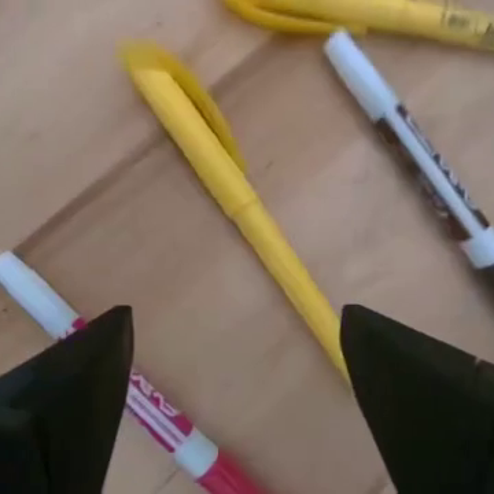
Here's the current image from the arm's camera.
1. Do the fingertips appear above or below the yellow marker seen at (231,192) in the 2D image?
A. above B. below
B.
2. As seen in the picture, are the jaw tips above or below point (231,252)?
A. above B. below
B.
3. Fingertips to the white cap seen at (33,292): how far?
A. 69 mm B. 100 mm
A.
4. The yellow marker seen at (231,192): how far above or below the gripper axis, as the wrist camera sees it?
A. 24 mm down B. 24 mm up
B.
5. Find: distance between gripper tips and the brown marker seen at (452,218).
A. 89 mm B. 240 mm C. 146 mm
A.
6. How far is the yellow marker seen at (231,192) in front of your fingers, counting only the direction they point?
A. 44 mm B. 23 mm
A.
